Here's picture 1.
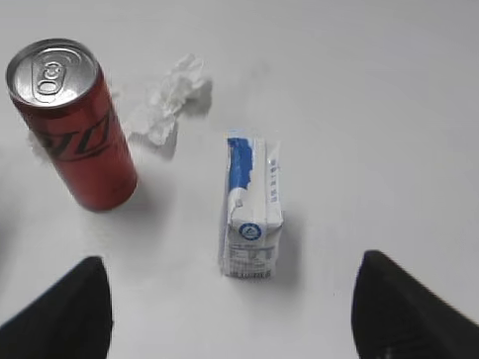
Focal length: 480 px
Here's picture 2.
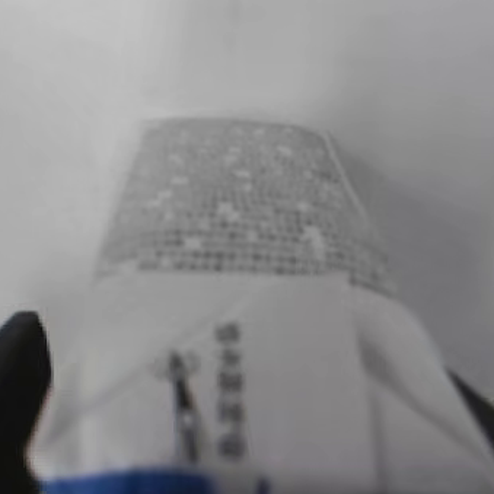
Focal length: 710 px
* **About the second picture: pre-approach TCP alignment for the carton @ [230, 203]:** Right: 0.4cm, then up: 4.0cm.
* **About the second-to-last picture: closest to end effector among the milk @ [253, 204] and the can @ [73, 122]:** The milk.
